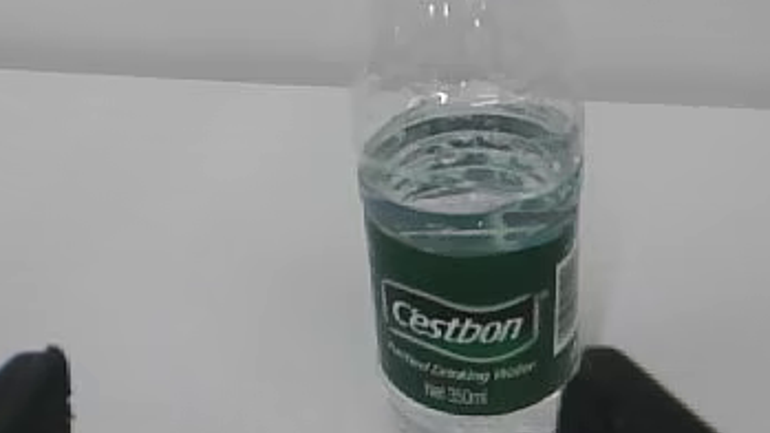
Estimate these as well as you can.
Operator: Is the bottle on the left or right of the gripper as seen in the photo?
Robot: Going by the photo, right.
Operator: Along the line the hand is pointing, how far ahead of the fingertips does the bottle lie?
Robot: 14.5 cm along the approach axis.
